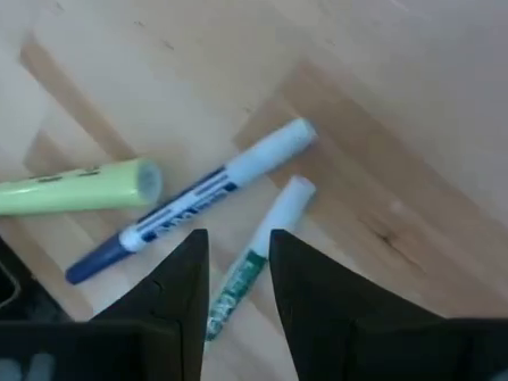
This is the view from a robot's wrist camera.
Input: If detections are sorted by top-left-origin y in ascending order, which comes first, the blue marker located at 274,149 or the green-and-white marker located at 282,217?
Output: the blue marker
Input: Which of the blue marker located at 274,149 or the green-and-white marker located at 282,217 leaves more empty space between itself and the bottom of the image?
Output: the blue marker
